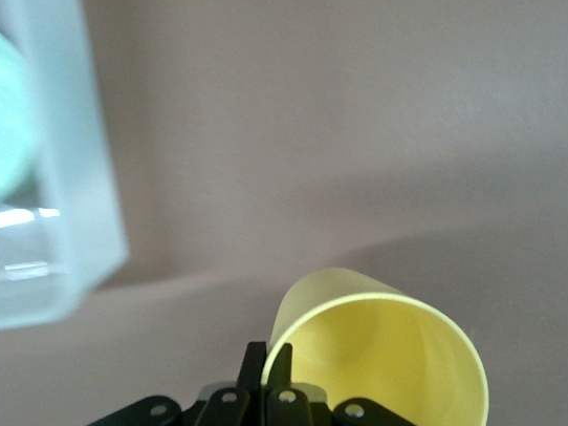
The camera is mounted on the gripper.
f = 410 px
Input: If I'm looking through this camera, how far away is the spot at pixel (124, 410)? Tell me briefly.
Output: Maybe 10.9 cm.
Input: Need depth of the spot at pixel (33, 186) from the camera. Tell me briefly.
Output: I'd say 27.6 cm.
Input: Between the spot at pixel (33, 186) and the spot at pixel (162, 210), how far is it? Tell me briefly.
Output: approx 8.8 cm
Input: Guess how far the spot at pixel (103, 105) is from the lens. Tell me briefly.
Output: Close to 27.4 cm.
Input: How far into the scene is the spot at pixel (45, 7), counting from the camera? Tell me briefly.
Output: The depth is 21.6 cm.
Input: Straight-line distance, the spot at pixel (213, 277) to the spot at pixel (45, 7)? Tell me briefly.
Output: I get 18.1 cm.
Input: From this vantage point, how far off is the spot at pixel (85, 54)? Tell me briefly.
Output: The spot at pixel (85, 54) sits about 26.7 cm away.
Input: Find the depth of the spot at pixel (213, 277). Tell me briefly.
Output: Depth: 28.3 cm.
